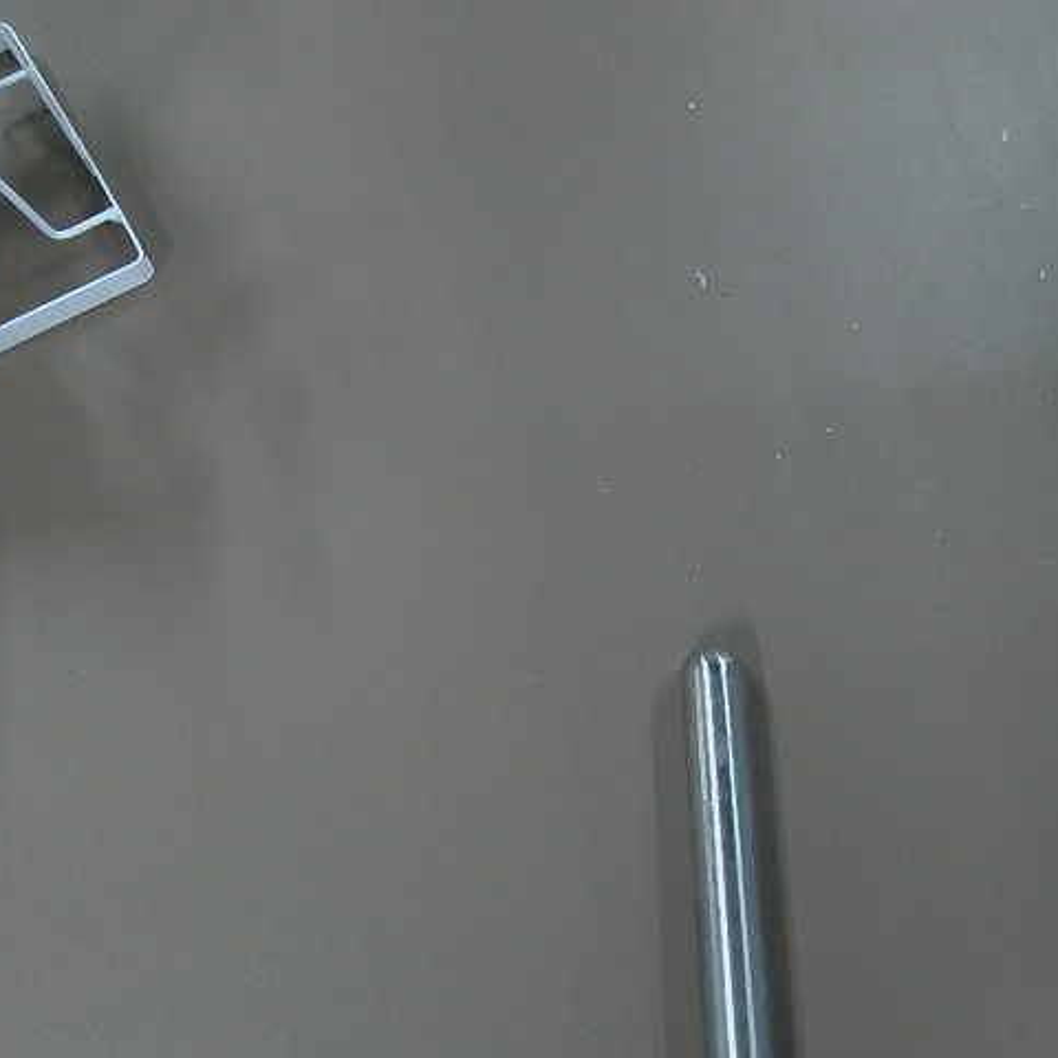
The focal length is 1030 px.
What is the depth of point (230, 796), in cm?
37.3
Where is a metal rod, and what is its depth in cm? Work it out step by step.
Location: (719, 750)
Endpoints: (694, 855), (754, 851)
Apparent size = sqrt((754 - 694)^2 + (855 - 851)^2) = 60 px
Physical size ≈ 2.1 cm
Distance = focal length * physical size / apparent size = 1030 * 2.1 / 60 = 36.0 cm
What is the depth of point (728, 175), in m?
0.453
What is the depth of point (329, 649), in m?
0.388
